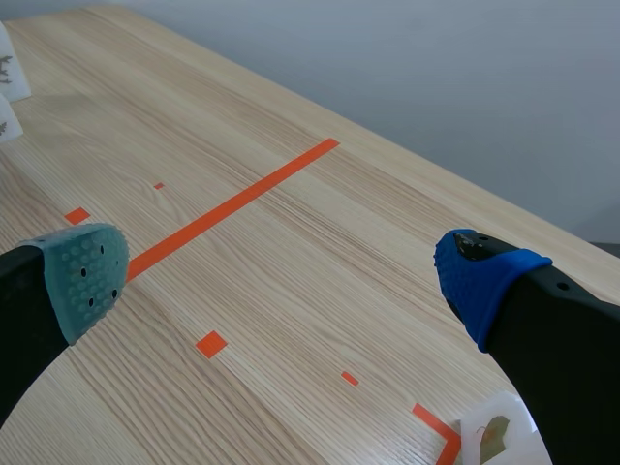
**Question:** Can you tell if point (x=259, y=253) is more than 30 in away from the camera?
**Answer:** no

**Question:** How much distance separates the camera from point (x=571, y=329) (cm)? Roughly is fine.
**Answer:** 7 cm

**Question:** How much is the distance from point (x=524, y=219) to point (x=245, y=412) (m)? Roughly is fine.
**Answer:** 0.40 m

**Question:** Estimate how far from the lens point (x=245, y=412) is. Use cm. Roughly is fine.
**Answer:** 29 cm

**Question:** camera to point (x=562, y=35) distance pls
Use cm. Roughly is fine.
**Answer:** 88 cm

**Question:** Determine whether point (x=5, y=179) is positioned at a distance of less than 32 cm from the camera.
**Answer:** no

